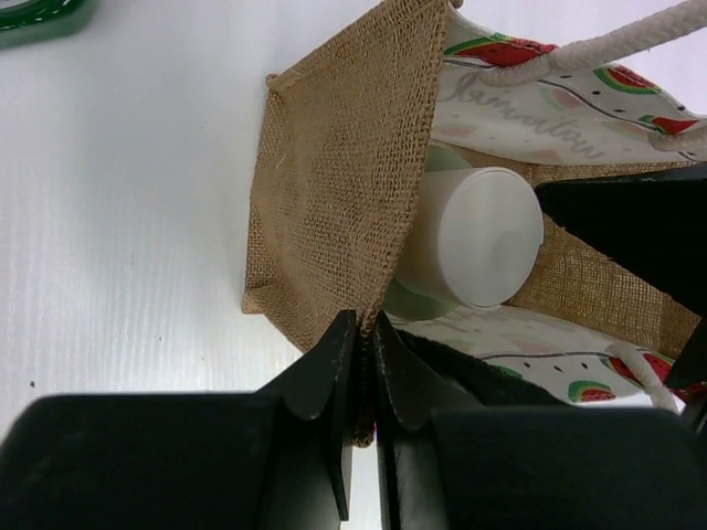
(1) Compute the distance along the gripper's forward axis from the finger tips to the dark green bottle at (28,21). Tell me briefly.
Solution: 12.8 cm forward.
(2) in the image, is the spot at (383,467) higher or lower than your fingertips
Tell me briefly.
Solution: In the image, the spot at (383,467) appears lower than the fingertips.
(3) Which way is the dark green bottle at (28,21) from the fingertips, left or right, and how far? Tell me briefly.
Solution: Estimate: 15.3 cm left.
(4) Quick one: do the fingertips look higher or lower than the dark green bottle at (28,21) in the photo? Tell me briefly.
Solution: The fingertips are lower in the photo.
